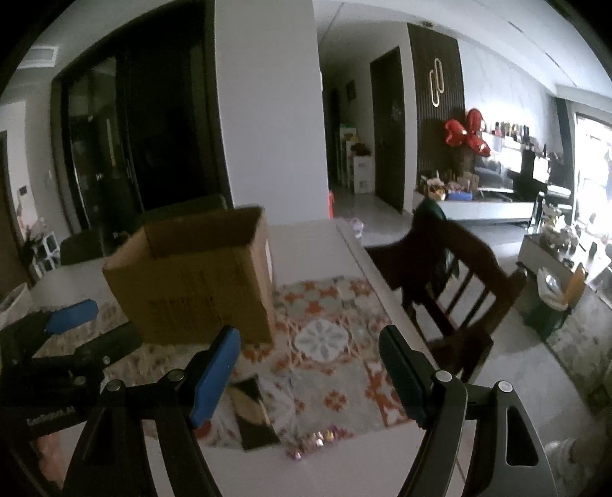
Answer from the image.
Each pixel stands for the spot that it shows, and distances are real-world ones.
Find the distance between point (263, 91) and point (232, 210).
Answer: 1118 millimeters
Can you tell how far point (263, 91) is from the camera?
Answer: 1039 millimeters
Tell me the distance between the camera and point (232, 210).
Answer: 352 millimeters
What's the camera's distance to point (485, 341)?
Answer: 307 millimeters
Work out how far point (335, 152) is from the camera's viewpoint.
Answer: 3828 millimeters
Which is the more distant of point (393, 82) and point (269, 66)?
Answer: point (393, 82)
